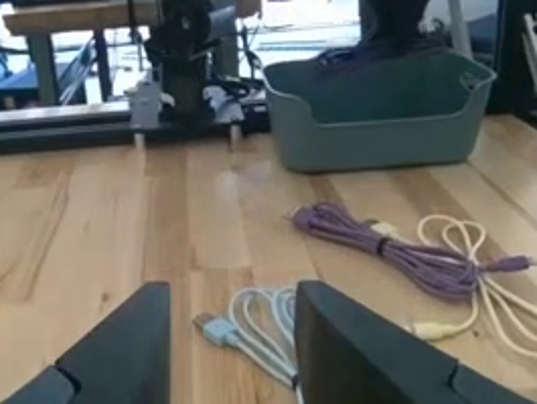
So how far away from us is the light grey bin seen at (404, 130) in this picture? Around 59.8 cm.
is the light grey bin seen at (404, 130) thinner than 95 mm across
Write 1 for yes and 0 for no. 0
